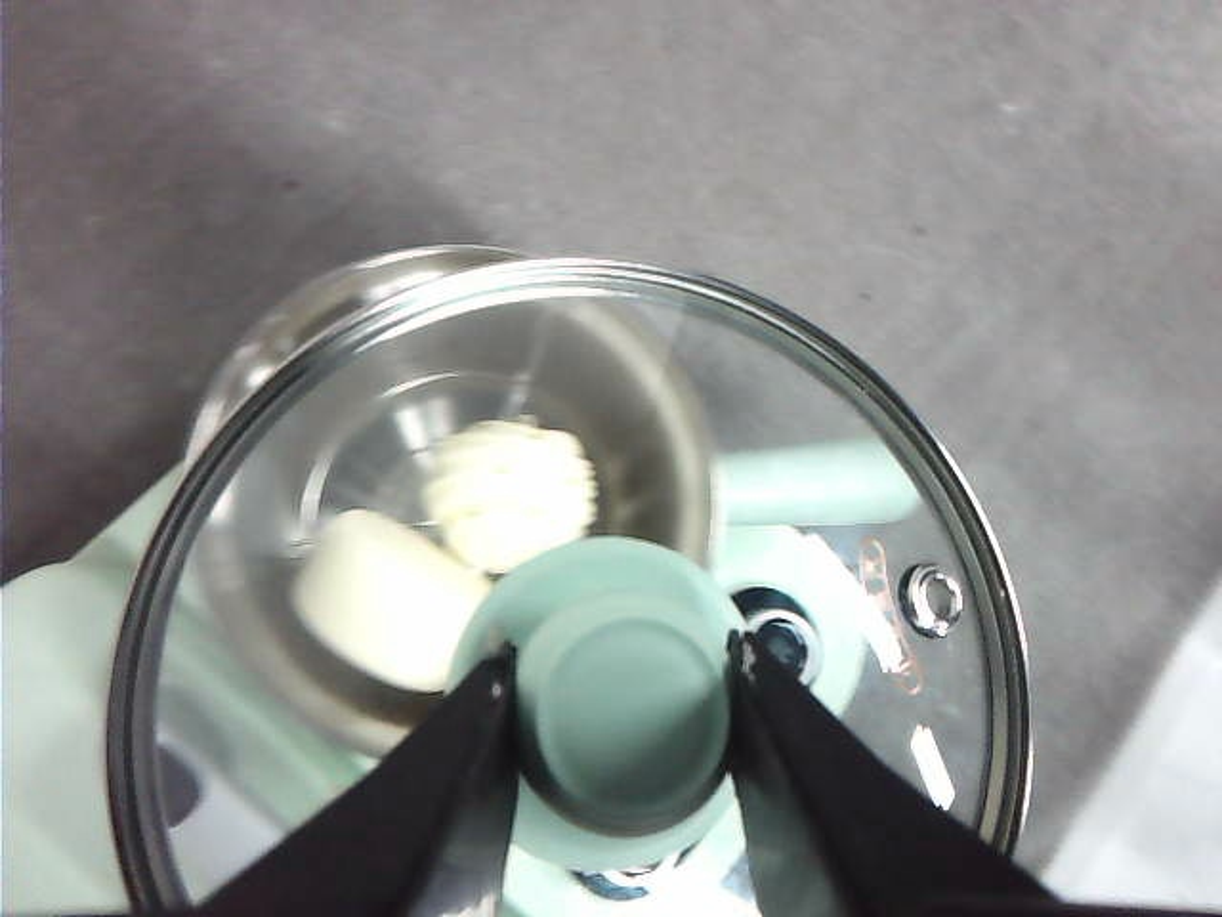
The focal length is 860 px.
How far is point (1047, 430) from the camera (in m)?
0.464
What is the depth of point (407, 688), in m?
0.263
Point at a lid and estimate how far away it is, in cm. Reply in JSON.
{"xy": [520, 411], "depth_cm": 28.9}
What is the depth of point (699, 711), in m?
0.105
